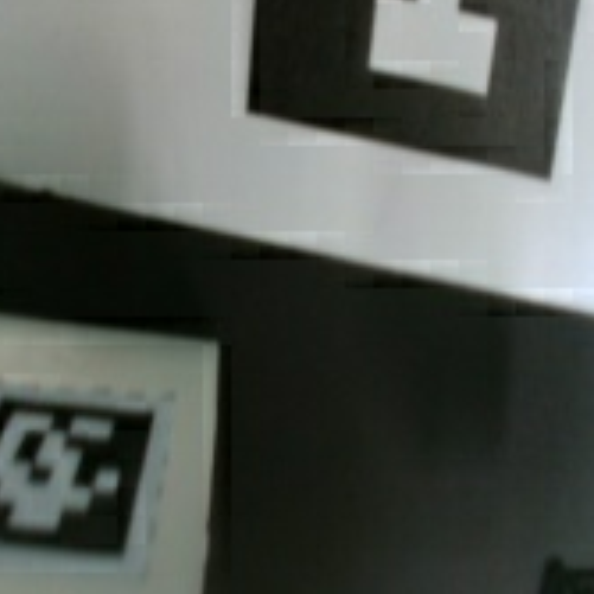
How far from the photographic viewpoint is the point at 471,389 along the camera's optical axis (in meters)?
0.096

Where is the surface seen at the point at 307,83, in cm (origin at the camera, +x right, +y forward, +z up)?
(0.2, 8.5, 1.8)

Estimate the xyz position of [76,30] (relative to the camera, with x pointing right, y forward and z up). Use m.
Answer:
(-0.032, 0.081, 0.022)

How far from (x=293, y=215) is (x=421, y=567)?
0.142 feet

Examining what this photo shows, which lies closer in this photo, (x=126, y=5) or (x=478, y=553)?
(x=126, y=5)

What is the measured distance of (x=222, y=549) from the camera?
9.7 centimetres

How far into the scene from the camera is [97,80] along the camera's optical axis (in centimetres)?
8.3

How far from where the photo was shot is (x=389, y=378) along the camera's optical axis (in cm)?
9.5

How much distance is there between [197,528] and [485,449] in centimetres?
5.6

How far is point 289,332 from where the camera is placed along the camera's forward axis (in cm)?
9.2

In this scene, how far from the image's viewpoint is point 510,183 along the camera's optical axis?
0.091m

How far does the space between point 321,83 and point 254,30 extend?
1.1 cm

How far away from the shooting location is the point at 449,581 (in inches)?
4.03

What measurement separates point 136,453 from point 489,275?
5.8 centimetres

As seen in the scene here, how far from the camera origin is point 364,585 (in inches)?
3.98

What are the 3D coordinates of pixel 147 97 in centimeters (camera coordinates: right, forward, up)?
(-2.2, 8.4, 1.7)

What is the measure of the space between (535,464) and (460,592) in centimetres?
1.8

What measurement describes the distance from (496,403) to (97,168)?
0.225 feet

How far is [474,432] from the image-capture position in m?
0.098
